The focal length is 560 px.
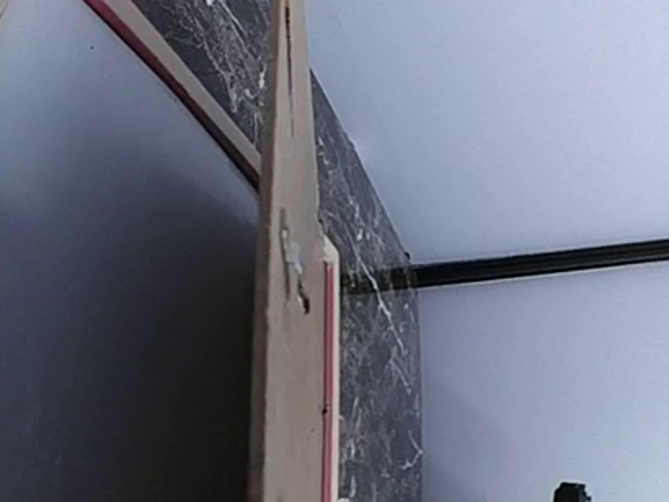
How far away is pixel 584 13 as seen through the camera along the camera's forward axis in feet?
1.530

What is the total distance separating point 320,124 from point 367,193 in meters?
0.169

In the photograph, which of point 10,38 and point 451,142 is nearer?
point 10,38

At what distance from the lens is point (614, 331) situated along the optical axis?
2.886ft

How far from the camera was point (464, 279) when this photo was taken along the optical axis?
0.989 metres

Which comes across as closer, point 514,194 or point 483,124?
point 483,124

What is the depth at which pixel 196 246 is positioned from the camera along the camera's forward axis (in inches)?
10.43

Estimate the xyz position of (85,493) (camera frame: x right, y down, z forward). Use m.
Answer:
(-0.084, 0.082, 0.165)

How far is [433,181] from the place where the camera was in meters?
0.743

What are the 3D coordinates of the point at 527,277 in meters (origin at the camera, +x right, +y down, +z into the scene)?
(0.349, 0.044, 0.970)

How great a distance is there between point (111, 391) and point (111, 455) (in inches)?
0.94

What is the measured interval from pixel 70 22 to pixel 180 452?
18.5 cm

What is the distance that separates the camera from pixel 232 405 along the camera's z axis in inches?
10.88

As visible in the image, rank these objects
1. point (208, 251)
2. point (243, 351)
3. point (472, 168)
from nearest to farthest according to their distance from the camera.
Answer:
1. point (208, 251)
2. point (243, 351)
3. point (472, 168)

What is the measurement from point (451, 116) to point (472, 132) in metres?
0.046

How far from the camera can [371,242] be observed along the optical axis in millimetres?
637

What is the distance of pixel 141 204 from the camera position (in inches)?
8.83

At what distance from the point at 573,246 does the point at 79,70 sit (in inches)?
35.41

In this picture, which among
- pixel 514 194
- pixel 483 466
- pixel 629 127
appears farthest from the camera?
pixel 483 466

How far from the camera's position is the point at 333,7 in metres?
0.470

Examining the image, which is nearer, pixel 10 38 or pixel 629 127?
pixel 10 38

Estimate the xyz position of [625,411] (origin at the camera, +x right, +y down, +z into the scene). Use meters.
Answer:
(0.489, 0.254, 0.819)

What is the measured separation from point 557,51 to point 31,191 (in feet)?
1.676
